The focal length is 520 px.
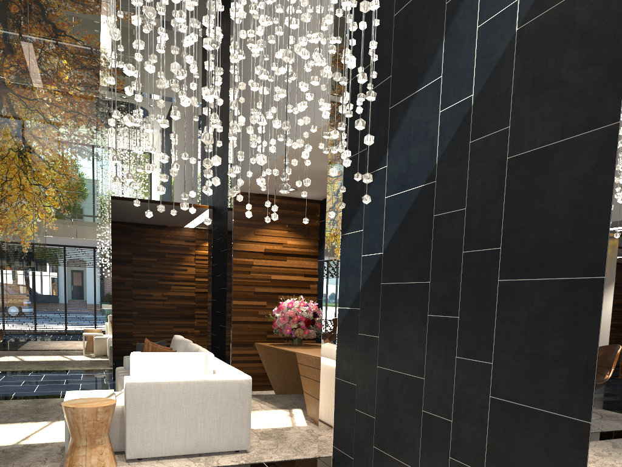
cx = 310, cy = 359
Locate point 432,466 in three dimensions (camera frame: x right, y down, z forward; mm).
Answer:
(694, 610, 2985)

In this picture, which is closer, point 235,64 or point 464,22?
point 464,22

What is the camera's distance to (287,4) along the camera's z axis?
16.7 feet

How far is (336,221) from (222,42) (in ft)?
17.0

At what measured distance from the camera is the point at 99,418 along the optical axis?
12.8 ft

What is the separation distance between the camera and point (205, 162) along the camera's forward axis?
2.07 meters

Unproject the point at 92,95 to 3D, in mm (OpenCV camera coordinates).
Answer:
(-2828, -3411, 6783)

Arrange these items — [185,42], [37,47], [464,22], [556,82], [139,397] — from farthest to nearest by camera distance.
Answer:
[37,47] > [139,397] > [464,22] > [185,42] > [556,82]

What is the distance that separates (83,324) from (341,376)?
210 inches

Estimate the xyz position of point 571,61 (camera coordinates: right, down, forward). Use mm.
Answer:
(1038, -1186, 2089)

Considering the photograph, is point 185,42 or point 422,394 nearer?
point 185,42

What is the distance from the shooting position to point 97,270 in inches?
311

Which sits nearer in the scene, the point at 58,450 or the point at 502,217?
the point at 502,217

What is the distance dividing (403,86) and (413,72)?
12 cm

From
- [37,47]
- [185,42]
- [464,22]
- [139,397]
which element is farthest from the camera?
[37,47]

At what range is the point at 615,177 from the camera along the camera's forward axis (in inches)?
75.7

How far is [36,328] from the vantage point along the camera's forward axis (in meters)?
7.68

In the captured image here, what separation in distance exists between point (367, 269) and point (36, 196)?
513 centimetres

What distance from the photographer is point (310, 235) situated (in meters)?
7.66

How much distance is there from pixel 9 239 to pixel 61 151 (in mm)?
1307

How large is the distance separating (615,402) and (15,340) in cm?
784

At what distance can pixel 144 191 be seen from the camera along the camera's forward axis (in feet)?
26.3

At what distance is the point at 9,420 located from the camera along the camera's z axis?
5.44m
